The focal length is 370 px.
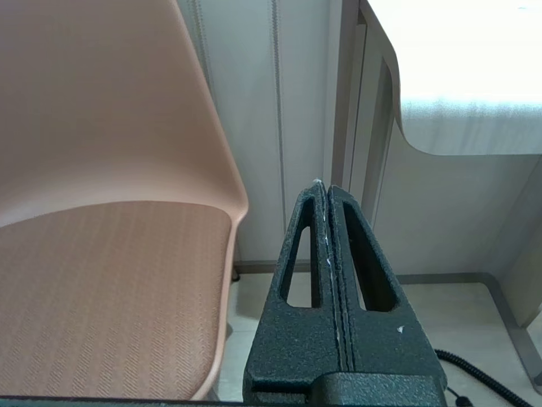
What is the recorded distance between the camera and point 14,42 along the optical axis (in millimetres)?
464

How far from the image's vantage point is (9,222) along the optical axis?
60.1 cm

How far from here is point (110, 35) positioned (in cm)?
46.5

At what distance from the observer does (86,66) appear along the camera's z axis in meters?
0.485

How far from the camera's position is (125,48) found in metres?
0.474

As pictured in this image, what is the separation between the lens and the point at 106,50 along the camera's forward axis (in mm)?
475

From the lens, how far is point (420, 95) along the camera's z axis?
0.266 m

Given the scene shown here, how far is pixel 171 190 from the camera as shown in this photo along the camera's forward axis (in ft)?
2.042

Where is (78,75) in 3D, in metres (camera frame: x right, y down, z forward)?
(-0.248, -0.165, 0.491)

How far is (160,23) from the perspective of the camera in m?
0.459
